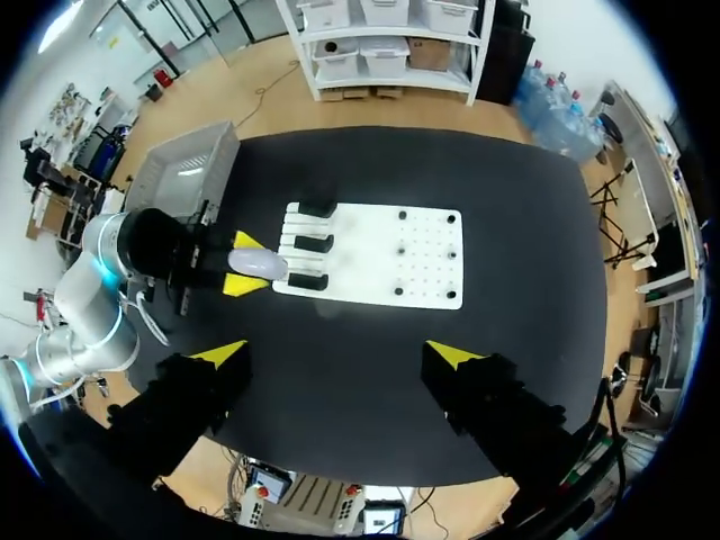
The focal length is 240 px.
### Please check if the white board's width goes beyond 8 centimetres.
Yes

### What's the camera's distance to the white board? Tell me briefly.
35.5 centimetres, roughly.

